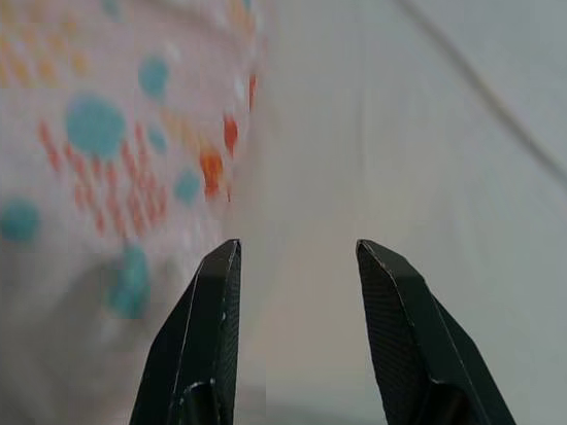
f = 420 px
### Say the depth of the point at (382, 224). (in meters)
0.375 meters

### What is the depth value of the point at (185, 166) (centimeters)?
24.3 centimeters

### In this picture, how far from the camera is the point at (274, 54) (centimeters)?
42.4 centimeters

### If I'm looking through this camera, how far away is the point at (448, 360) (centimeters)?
7.1 centimeters

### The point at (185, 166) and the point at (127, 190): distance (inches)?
1.6 inches

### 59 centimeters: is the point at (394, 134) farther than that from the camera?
no

